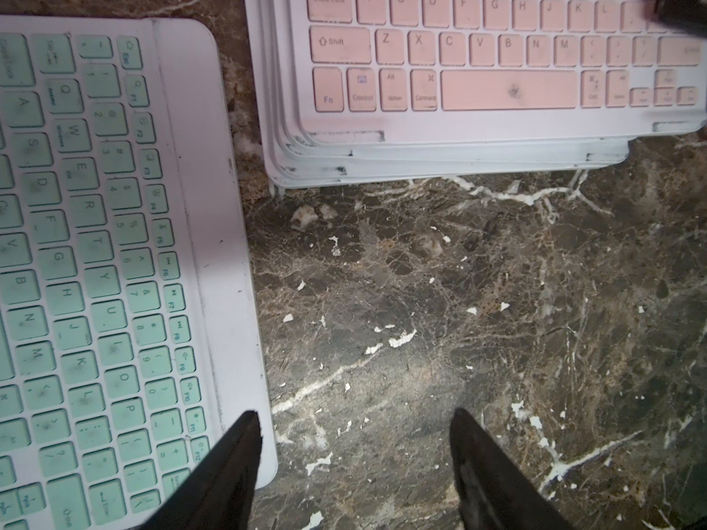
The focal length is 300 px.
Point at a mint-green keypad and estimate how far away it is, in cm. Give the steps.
Position in the image: (19, 284)
Opposite edges: (16, 271), (21, 302)
Span in the image = √((21 - 16)² + (302 - 271)²) = 31 px
Actual span ≈ 1.5 cm
Distance from the camera = focal length × actual span / span in the image = 300 × 1.5 / 31 = 14.5 cm
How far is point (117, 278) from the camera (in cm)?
15.6
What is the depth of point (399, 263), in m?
0.202
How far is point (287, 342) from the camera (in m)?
0.187
